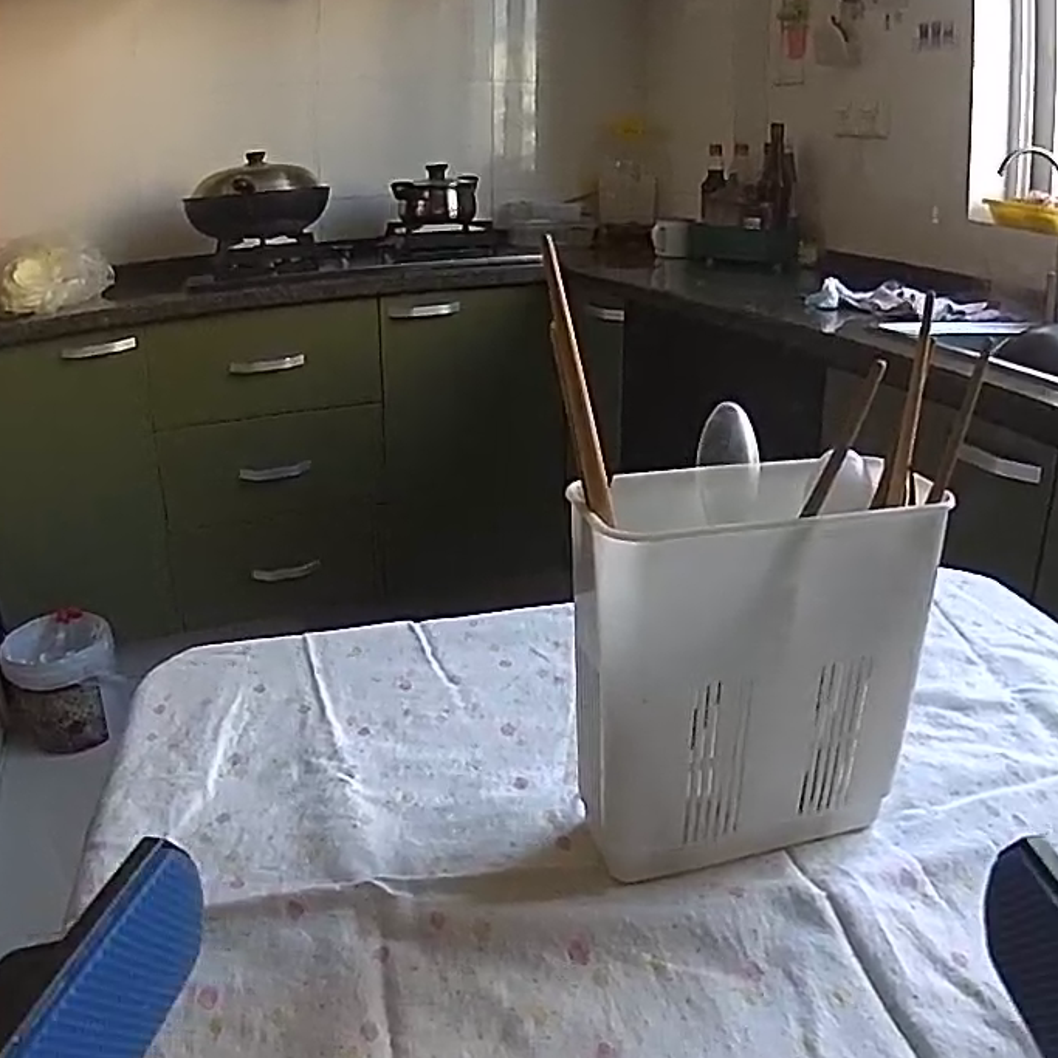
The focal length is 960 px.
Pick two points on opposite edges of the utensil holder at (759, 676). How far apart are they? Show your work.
True size ≈ 16.3 cm
Edge pixels: (758, 470), (773, 849)
Size in pixels = √((773 − 758)² + (849 − 470)²) = 379 px
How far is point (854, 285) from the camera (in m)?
1.800
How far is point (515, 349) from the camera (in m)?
1.986
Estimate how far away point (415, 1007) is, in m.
0.324
